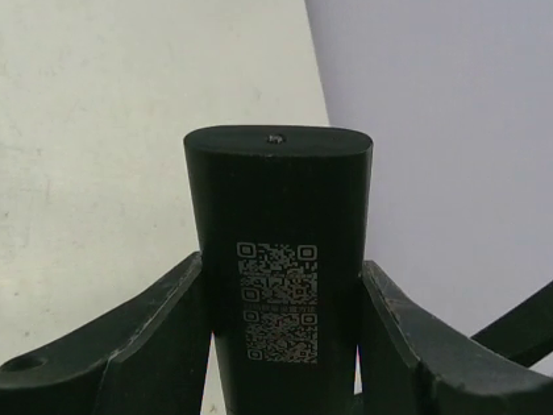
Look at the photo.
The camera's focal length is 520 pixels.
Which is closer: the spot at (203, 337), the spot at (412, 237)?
the spot at (203, 337)
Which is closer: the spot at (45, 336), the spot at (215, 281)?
the spot at (215, 281)
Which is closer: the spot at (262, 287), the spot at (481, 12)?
the spot at (262, 287)
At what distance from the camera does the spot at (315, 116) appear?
about 0.828 m
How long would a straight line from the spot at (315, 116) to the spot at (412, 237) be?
about 0.249 m
